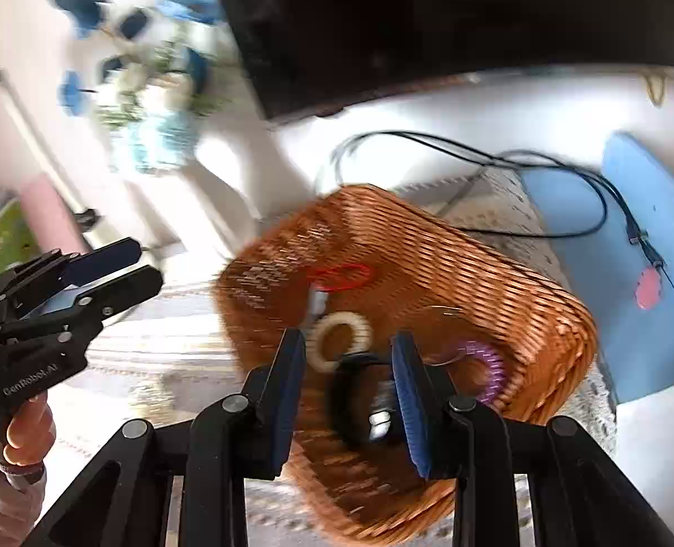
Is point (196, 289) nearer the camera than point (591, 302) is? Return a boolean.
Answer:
false
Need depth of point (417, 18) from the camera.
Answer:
20.4cm.
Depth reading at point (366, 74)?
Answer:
It's 24.5cm away.
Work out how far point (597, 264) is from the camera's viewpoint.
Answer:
25.4cm, roughly.
